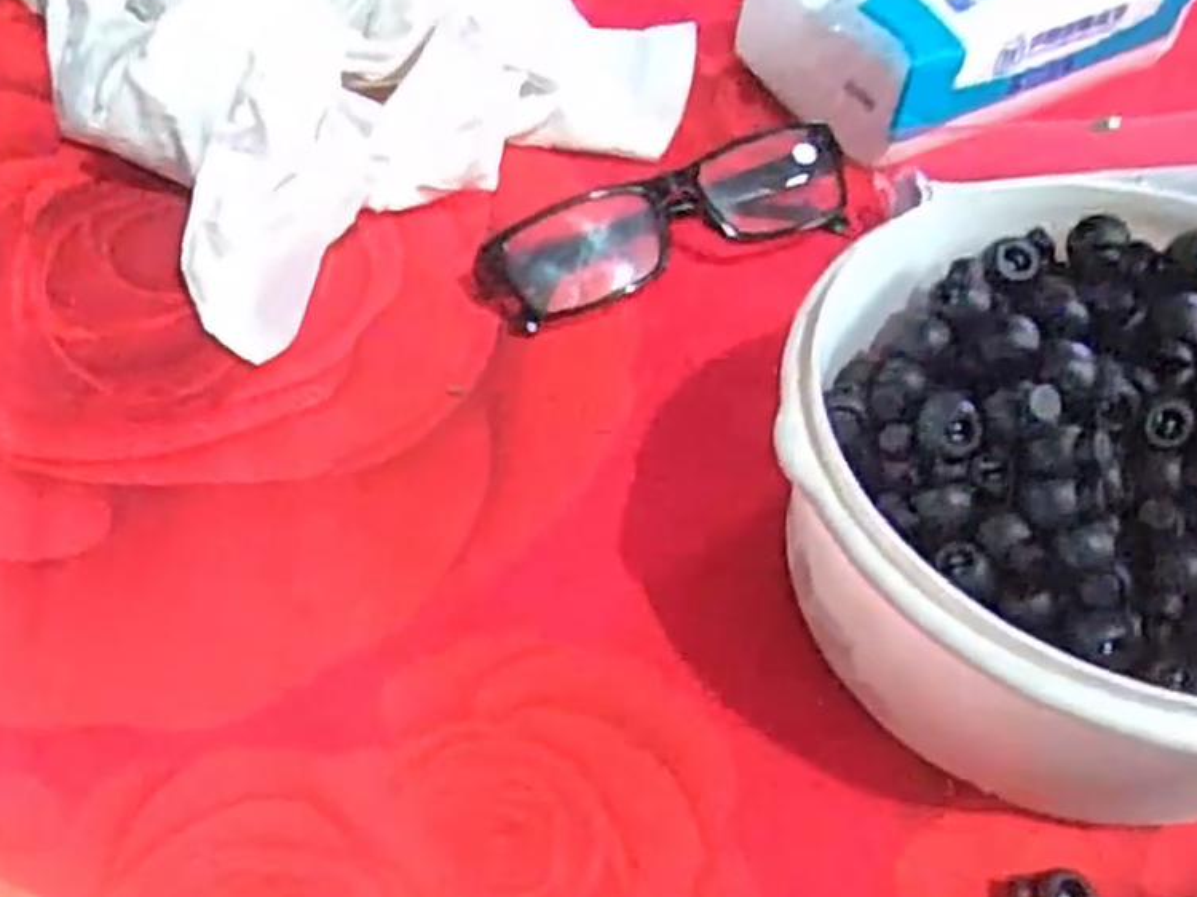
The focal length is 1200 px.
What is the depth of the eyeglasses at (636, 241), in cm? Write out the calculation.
Edge pixels: (476, 287), (843, 167)
Actual size: about 13.1 cm
Size in the image = sqrt((843 - 476)^2 + (287 - 167)^2) = 386 px
Depth = focal length * actual size / size in the image = 1200 * 13.1 / 386 = 40.7 cm
